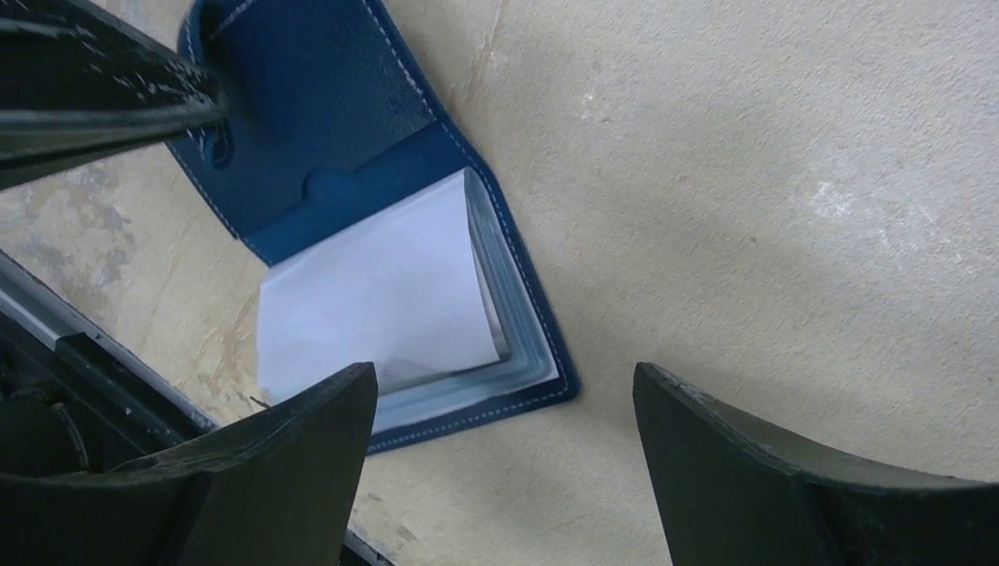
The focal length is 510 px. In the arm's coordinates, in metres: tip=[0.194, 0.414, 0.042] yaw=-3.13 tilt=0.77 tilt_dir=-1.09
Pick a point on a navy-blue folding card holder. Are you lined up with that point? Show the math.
Navy-blue folding card holder: pixel (338, 138)
Where the gripper would land if it went straight down: (523, 365)
Offset right in the image: about -0.057 m
Offset up in the image: about 0.071 m
Image right, in the arm's axes = (cos(yaw), sin(yaw)) = (cos(-3.13), sin(-3.13)) = (-1.000, -0.012)
Image up, in the arm's axes = (-sin(yaw), cos(yaw)) = (0.012, -1.000)
Move = offset right * image right + offset up * image up = -0.057 * (-1.000, -0.012) + 0.071 * (0.012, -1.000) = (0.058, -0.070) m
New position = tip + move = (0.194, 0.414) + (0.058, -0.070) = (0.252, 0.344) m
Length of the move = sqrt(0.058^2 + (-0.070)^2) = 0.091 m
Lined up (within 0.02 m)? 0.091 >= 0.02, so no
